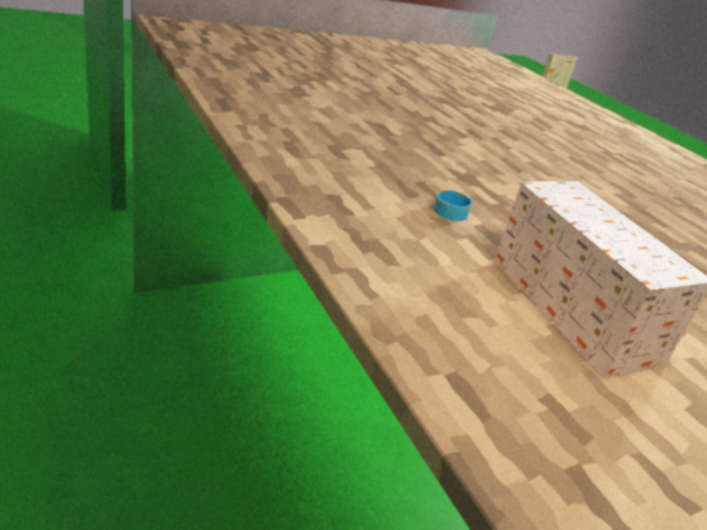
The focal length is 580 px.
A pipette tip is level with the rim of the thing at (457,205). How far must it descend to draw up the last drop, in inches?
0.8
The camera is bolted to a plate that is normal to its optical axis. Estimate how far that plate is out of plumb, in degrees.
33
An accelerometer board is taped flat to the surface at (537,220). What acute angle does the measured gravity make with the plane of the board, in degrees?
0
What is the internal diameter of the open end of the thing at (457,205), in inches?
1.9
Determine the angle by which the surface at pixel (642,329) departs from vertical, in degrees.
0
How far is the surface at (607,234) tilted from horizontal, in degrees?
0
